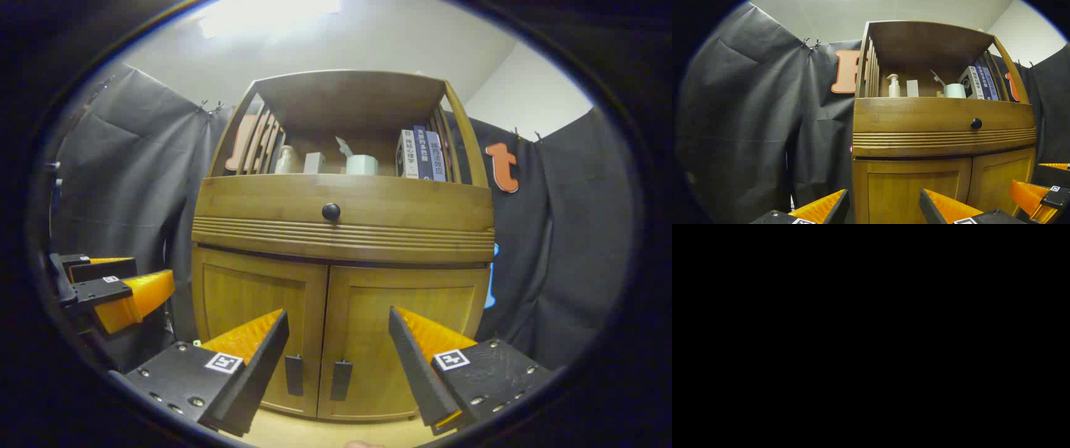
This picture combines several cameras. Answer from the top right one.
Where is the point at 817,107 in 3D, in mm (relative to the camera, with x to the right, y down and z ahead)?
(-308, -39, 768)

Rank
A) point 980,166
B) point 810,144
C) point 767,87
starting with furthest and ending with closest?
point 810,144 > point 767,87 > point 980,166

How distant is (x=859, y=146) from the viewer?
0.970 feet

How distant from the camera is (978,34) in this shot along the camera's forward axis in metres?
0.40

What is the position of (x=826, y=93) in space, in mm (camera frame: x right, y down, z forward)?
(-264, -127, 803)

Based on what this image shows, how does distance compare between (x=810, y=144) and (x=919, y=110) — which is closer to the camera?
(x=919, y=110)

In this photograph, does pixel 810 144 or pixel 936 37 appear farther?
pixel 810 144

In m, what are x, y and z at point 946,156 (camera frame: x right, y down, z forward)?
(0.167, 0.110, 0.265)

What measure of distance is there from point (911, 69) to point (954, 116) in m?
0.50

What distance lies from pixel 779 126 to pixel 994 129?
0.77 meters

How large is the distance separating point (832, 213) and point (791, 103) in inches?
26.47

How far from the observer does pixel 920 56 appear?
2.092 ft

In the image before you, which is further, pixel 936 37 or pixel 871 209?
pixel 936 37

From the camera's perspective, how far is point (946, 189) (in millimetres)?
243

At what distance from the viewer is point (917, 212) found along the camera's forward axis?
0.24m

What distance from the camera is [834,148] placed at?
72.1 cm

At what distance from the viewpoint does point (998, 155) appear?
0.765 ft

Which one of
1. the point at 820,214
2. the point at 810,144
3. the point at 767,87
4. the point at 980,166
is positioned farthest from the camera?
the point at 810,144

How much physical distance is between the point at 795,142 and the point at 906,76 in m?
0.68

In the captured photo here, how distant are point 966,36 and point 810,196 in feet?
3.85

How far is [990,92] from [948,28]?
35.6cm

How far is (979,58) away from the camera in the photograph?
1.761ft

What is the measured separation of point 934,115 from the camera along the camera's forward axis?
0.29 m
